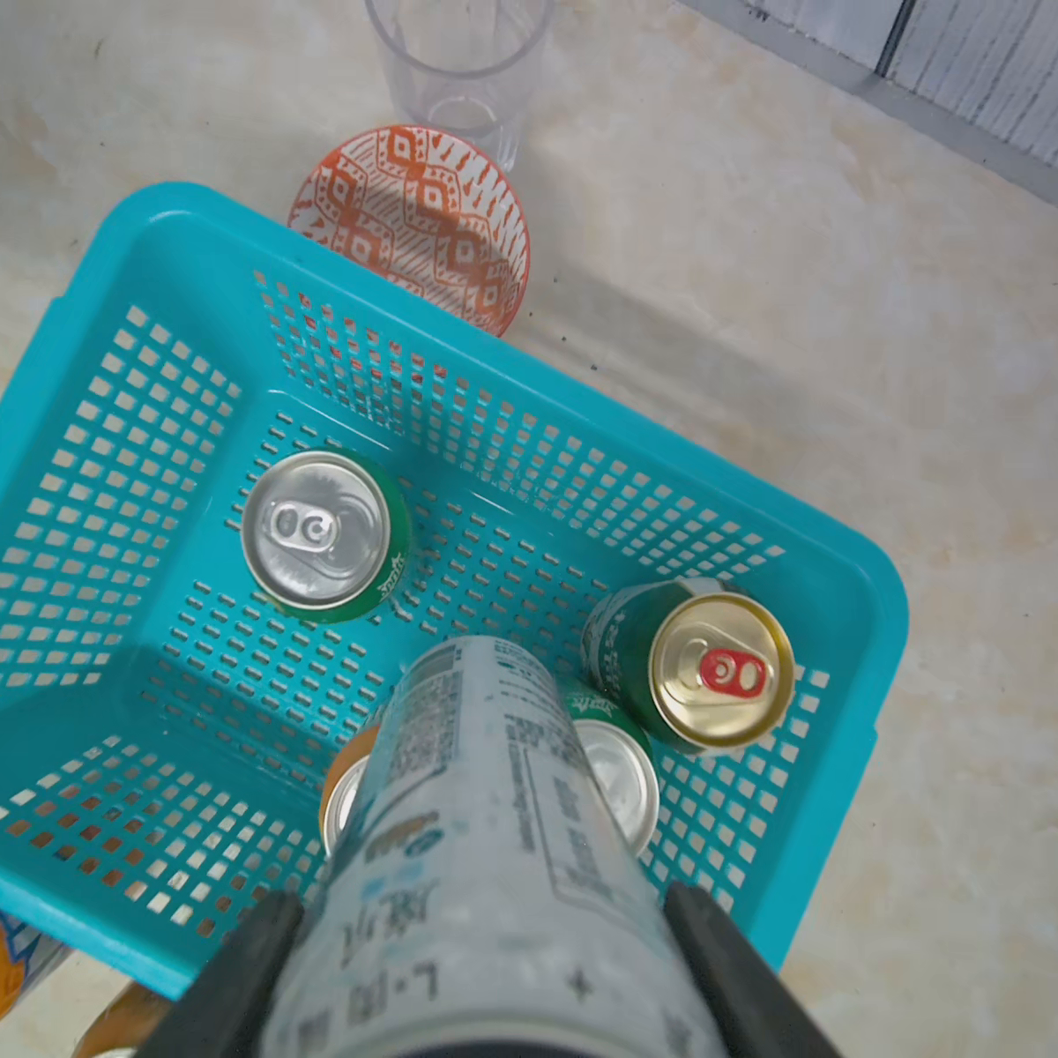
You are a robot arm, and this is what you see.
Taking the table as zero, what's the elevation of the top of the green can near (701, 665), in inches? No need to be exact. Its top is 5 inches up.
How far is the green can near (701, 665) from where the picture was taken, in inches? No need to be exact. The green can near (701, 665) sits about 9 inches away.
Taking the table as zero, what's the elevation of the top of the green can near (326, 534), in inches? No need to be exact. Its top is 5 inches up.
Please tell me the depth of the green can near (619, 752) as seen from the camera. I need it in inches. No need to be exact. That's 8 inches.
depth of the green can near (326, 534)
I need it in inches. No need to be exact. Roughly 9 inches.
